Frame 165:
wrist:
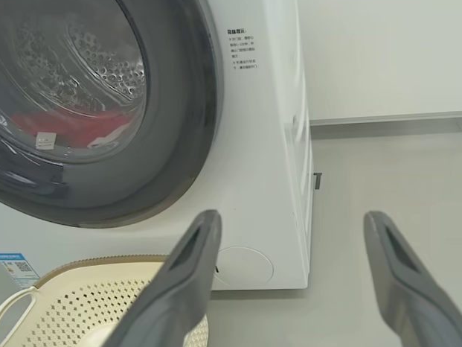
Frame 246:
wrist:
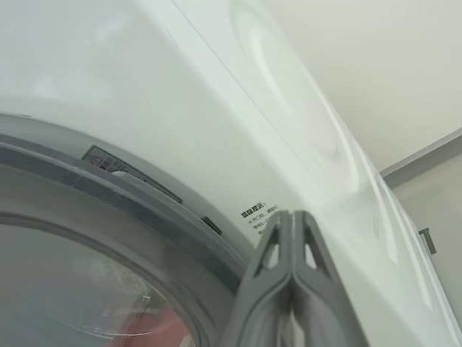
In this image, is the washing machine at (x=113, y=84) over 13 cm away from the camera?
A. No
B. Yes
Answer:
B. Yes
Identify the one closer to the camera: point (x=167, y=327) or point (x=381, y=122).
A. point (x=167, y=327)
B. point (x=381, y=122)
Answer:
A. point (x=167, y=327)
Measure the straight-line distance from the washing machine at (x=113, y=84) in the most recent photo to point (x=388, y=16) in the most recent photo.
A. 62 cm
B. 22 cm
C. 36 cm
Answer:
A. 62 cm
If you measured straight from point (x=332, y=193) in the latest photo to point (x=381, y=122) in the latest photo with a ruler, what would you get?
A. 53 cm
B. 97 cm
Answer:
A. 53 cm
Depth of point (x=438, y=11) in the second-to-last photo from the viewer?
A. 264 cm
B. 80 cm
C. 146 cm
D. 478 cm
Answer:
B. 80 cm
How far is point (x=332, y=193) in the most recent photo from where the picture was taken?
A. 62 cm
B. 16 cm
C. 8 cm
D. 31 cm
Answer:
D. 31 cm
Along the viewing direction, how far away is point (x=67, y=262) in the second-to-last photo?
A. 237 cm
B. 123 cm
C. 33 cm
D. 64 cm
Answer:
D. 64 cm
